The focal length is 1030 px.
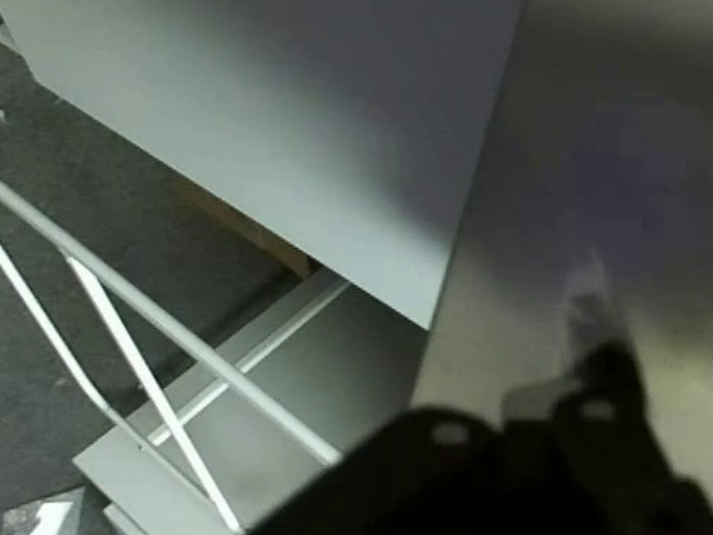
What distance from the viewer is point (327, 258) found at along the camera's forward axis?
80.2 centimetres

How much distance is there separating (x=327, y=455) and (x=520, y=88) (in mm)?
588

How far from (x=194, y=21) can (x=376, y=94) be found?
0.533 ft

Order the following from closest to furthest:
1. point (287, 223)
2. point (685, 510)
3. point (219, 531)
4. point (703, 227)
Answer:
point (685, 510)
point (703, 227)
point (287, 223)
point (219, 531)

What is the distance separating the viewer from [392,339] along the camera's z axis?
1.20 m

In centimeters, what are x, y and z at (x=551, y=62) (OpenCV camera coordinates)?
(3.2, -3.4, 16.6)

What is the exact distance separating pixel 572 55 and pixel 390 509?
88 mm

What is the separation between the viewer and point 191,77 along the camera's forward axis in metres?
0.75

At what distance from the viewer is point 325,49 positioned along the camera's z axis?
0.59 m

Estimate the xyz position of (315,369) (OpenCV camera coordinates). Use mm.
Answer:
(-44, 117, 1199)

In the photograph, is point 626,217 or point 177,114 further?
point 177,114

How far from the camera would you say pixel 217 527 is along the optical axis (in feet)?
3.83

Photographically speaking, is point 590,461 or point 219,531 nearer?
point 590,461

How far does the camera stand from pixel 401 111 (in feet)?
1.91

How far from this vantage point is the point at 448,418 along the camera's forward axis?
120mm

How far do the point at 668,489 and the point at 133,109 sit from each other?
816mm

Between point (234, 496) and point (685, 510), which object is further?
point (234, 496)

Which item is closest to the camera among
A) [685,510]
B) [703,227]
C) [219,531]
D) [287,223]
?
[685,510]

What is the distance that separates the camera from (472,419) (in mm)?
122

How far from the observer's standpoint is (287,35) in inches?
24.16

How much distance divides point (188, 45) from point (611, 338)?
0.61m

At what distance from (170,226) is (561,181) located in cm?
105.6

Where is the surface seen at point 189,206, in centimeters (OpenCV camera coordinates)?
(-18.7, -7.0, 121.6)
